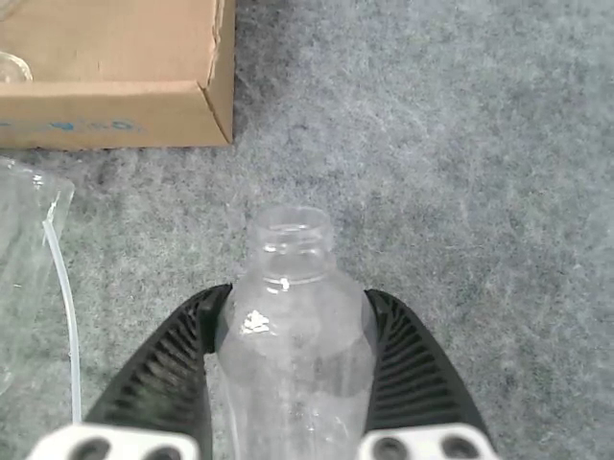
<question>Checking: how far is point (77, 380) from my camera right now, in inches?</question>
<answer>7.3 in.</answer>
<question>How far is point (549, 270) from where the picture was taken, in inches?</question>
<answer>7.2 in.</answer>
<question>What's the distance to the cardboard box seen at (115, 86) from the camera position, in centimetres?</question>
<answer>14.1 cm.</answer>
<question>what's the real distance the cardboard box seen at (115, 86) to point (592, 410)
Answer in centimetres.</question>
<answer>21.5 cm.</answer>
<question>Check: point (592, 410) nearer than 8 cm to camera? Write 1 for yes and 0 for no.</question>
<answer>0</answer>
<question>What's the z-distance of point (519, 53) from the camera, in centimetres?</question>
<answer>19.7 cm.</answer>
